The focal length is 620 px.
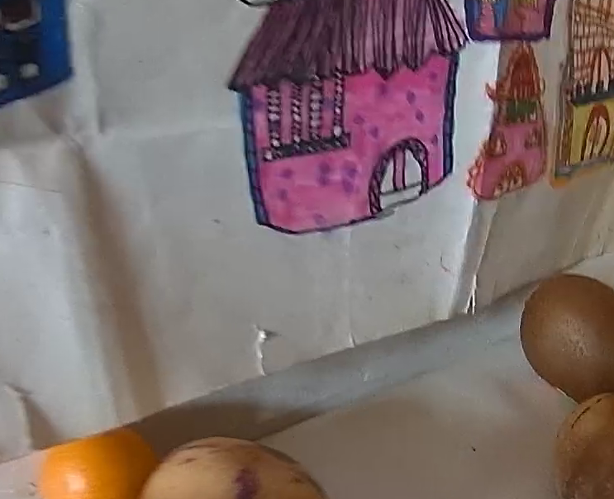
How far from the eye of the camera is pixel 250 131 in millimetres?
158

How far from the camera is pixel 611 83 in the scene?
0.258 metres

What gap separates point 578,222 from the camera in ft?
0.910

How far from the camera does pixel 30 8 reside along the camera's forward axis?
0.379 ft

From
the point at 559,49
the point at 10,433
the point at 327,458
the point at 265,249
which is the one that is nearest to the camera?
the point at 10,433

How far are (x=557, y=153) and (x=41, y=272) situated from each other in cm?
20.2

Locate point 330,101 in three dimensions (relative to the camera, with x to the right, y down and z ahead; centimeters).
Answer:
(0.7, -4.2, 16.9)

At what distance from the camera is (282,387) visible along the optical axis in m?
0.201

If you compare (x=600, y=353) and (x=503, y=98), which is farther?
(x=600, y=353)

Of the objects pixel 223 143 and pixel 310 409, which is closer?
pixel 223 143

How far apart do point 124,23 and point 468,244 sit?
14.1 centimetres

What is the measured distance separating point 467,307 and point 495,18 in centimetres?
10.8

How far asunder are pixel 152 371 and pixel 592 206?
23.5 cm

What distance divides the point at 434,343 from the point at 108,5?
0.574 feet

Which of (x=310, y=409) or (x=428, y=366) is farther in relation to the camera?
(x=428, y=366)

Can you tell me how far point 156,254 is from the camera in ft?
0.487

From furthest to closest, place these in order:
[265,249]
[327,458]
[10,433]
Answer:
[327,458] > [265,249] > [10,433]

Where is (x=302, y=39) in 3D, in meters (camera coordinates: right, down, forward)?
(0.000, -0.056, 0.156)

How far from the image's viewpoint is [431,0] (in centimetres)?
17.5

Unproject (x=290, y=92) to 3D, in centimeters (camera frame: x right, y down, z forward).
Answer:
(-0.4, -4.2, 16.1)

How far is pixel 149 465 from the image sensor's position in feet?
0.505

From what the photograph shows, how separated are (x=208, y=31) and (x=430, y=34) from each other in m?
0.073

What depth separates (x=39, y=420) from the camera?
0.411ft
